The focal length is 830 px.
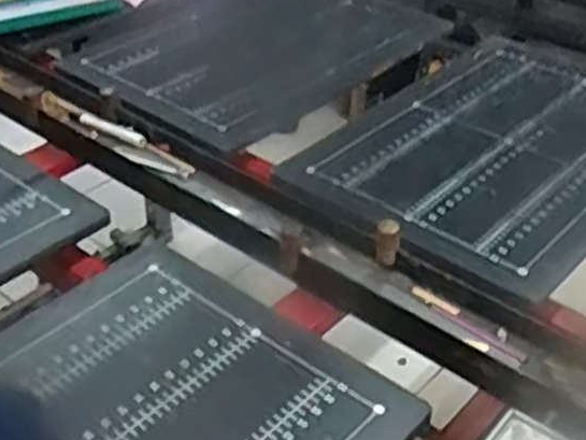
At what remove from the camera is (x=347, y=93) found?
51.51 inches

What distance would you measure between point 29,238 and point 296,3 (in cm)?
76.5

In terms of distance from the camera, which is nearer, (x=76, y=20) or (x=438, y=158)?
(x=438, y=158)

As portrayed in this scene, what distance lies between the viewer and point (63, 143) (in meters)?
1.162

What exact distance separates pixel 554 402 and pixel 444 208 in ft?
1.075

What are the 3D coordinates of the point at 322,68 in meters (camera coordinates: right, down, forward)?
(0.046, -0.238, 1.318)

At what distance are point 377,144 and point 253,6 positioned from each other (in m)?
0.530

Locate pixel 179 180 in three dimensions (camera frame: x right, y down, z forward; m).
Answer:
(-0.147, -0.051, 1.081)

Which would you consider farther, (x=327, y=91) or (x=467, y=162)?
(x=327, y=91)

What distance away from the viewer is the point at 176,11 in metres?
1.520

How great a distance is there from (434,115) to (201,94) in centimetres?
35.4

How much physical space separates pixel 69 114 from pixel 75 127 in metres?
0.054

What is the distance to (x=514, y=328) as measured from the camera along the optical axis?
0.871 metres

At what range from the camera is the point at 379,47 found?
1.383 m

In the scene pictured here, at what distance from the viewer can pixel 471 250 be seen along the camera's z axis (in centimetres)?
97.6

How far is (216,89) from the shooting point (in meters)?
1.287

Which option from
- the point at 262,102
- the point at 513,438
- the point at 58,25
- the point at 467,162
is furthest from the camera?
the point at 58,25

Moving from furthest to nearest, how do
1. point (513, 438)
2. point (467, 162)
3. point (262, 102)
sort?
1. point (262, 102)
2. point (467, 162)
3. point (513, 438)

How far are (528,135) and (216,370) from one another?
0.609 metres

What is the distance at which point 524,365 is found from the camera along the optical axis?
2.730 ft

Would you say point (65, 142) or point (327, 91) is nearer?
point (65, 142)

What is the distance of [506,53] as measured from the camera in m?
1.366

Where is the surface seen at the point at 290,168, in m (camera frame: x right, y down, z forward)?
(-0.003, -0.068, 1.112)
